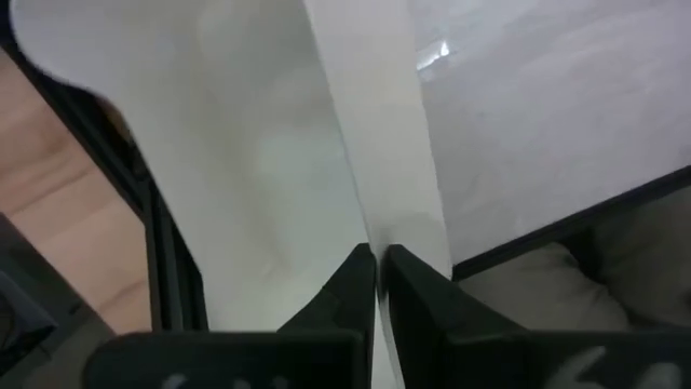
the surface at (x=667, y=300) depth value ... 24.3 in.
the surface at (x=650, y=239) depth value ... 24.0 in.
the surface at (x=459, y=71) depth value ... 10.1 in.
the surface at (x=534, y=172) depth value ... 11.2 in.
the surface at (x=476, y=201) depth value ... 11.6 in.
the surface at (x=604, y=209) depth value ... 11.7 in.
